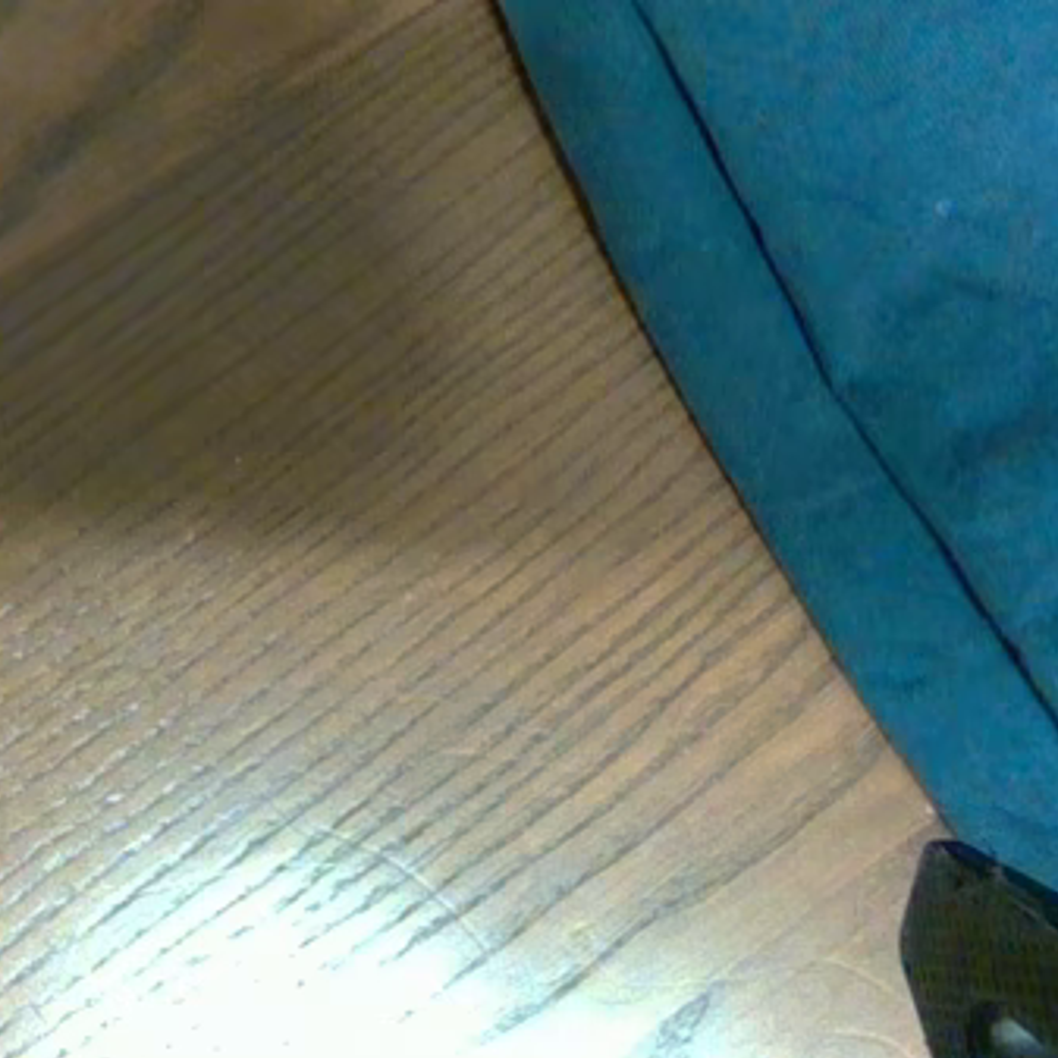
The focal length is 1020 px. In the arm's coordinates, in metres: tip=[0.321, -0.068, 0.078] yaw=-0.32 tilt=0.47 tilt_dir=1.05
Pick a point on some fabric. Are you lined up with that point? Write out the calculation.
Fabric: pixel (1009, 230)
Going straight down, the gripper lands at: (348, 772)
Offset right in the image ≈ 0.117 m
Offset up in the image ≈ 0.097 m
Image right, in the arm's axes = (cos(yaw), sin(yaw)) = (cos(-0.32), sin(-0.32)) = (0.949, -0.315)
Image up, in the arm's axes = (-sin(yaw), cos(yaw)) = (0.315, 0.949)
Move = offset right × image right + offset up × image up = 0.117 × (0.949, -0.315) + 0.097 × (0.315, 0.949) = (0.142, 0.055) m
Target = tip + move = (0.321, -0.068) + (0.142, 0.055) = (0.463, -0.013) m
Distance to move = √(0.142² + 0.055²) = 0.152 m
Lined up (within 0.02 m)? 0.152 ≥ 0.02, so no
